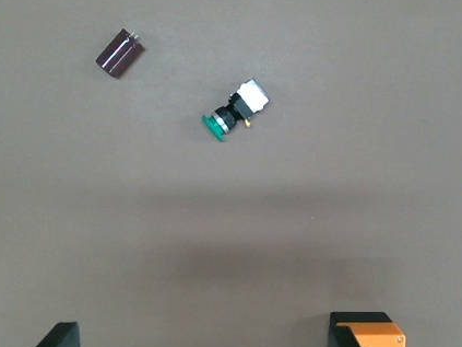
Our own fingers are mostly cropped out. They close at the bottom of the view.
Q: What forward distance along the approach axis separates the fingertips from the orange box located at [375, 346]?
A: 0.323m
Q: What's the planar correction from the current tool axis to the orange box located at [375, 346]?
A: right: 0.182m, then down: 0.179m
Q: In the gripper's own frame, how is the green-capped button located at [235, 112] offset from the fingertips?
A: right: 0.014m, then up: 0.100m, then forward: 0.352m
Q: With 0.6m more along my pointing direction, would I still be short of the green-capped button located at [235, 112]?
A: no
